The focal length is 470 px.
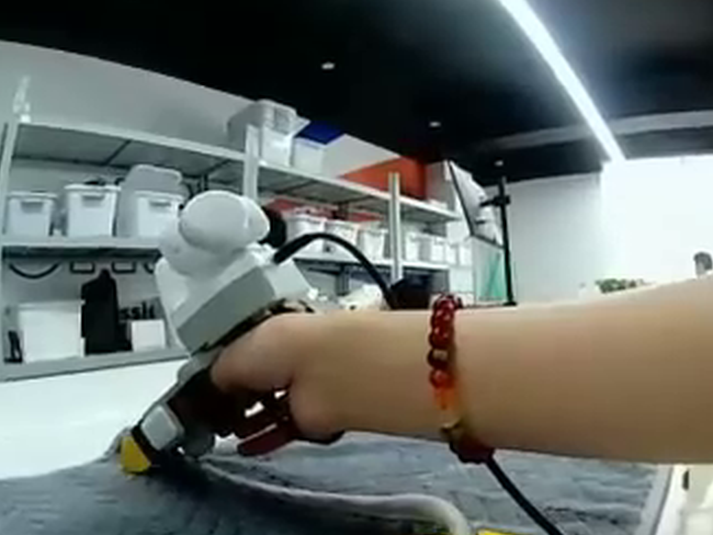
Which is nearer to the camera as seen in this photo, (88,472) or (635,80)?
(88,472)

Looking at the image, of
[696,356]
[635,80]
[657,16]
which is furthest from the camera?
[635,80]

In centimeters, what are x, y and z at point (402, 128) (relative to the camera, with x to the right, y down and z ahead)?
(40.4, -136.4, 439.9)

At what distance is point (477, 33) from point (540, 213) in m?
2.88

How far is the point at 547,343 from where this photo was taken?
15.9cm

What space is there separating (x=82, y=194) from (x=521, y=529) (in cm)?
229.9

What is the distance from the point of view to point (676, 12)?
2.36 metres

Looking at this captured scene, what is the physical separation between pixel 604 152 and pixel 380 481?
17.710ft

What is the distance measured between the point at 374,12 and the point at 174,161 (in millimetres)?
1538

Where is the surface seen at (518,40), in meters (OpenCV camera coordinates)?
(1.096, -1.725, 3.011)

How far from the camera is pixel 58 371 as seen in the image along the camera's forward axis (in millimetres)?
1847

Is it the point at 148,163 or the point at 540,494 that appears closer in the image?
the point at 540,494

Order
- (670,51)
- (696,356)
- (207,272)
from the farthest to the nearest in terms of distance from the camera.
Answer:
(670,51) > (207,272) > (696,356)

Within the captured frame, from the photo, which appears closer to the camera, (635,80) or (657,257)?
(635,80)

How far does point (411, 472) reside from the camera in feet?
0.90

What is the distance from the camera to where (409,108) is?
4022 mm

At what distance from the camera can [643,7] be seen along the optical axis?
2.43 m

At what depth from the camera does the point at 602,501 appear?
0.19 m

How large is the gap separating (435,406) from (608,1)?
11.084 ft

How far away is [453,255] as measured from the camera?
457.5 cm

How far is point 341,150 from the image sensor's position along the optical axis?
427.2 cm

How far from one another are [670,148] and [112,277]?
5.52 meters

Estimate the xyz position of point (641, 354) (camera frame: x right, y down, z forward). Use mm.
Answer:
(98, 28, 137)
